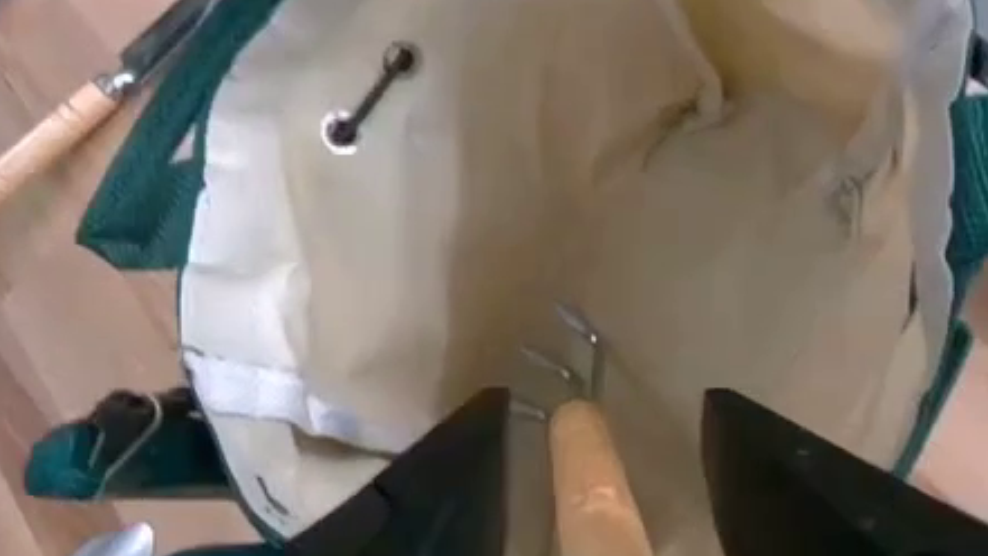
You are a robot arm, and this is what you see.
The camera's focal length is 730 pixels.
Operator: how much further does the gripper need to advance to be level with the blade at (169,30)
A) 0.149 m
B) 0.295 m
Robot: B
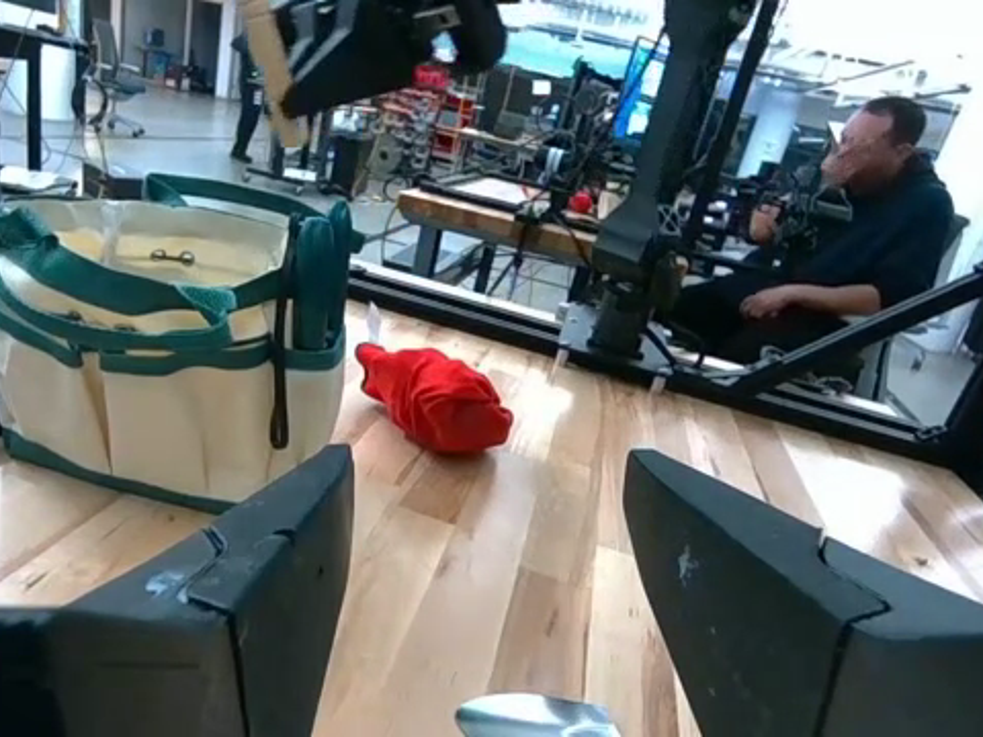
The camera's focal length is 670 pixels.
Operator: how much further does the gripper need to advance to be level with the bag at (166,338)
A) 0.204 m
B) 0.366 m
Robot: A
